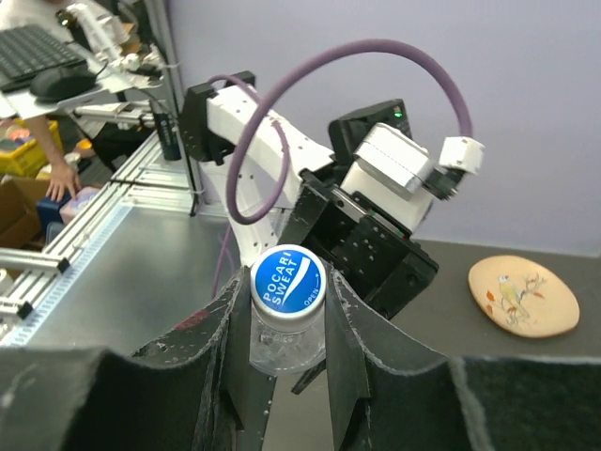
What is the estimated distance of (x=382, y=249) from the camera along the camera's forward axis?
0.821 feet

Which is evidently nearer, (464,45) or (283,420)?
(283,420)

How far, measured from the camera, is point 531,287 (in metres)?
0.76

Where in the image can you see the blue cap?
(288, 279)

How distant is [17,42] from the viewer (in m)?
0.70

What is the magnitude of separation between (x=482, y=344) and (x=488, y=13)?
0.57 metres

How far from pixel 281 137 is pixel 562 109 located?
22.98 inches

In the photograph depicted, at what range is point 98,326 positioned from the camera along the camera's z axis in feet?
2.27

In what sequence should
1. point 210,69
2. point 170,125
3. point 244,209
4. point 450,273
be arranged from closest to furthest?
point 244,209, point 210,69, point 450,273, point 170,125

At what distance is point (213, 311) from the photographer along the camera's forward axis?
0.10 m

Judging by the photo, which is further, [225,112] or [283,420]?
[225,112]

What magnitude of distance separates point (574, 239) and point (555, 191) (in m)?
0.16

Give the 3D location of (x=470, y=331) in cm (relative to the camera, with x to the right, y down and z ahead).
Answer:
(32.1, 19.4, 69.1)

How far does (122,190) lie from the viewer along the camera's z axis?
3.301 feet

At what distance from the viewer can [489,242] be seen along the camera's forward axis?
2.977 feet

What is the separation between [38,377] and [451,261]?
34.29 inches

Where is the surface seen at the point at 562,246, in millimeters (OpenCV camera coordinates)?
(633, 44, 881)

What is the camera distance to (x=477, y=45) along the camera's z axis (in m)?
0.63
